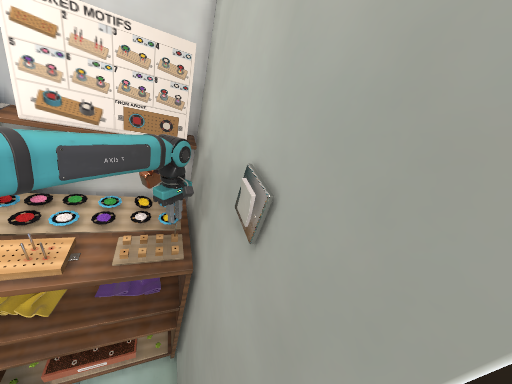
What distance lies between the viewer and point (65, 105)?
0.544 m

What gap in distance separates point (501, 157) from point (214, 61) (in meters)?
0.662

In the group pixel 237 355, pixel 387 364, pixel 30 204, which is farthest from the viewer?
pixel 30 204

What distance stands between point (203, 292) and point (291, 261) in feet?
1.485

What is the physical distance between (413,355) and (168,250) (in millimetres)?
692

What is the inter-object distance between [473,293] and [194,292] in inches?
28.94

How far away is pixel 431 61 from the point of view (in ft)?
0.346

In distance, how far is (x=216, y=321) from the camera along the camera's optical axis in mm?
433

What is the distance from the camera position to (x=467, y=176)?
0.091 m

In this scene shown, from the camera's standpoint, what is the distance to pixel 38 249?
1.766 ft

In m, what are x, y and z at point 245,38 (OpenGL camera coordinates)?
(-0.019, 0.279, -0.360)

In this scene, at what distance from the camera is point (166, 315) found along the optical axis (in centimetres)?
88.8

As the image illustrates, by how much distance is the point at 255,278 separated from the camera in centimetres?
27.6

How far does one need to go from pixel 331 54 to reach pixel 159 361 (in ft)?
4.619

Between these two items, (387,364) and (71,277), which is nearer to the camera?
(387,364)

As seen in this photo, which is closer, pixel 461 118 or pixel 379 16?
pixel 461 118

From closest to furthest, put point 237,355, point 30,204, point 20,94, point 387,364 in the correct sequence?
point 387,364, point 237,355, point 20,94, point 30,204

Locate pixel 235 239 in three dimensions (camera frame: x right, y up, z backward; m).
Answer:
(-0.037, -0.085, -0.354)

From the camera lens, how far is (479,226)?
0.284 ft

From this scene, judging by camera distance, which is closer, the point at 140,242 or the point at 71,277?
the point at 71,277

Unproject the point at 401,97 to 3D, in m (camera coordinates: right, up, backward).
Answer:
(0.087, 0.056, -0.118)

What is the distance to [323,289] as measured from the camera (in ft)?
0.540

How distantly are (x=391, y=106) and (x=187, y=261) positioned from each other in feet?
2.276
